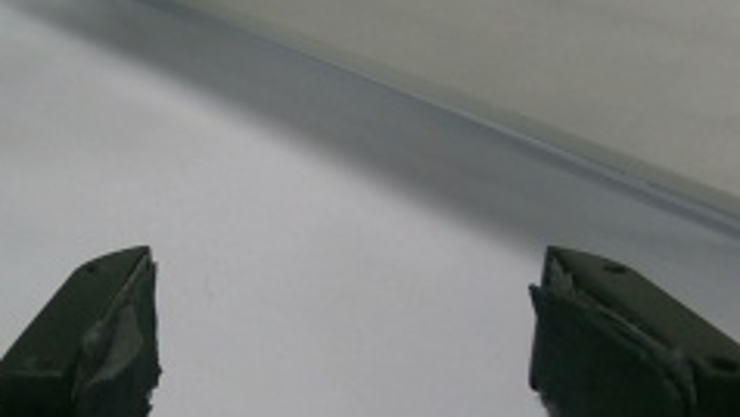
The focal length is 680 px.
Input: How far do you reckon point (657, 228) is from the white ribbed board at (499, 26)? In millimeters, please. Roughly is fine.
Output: 110
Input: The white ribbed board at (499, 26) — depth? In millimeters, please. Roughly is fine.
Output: 303
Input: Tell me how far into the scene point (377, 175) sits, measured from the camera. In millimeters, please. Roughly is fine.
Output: 284
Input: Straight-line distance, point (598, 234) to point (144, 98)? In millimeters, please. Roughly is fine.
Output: 221
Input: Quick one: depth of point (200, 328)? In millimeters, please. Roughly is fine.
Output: 254
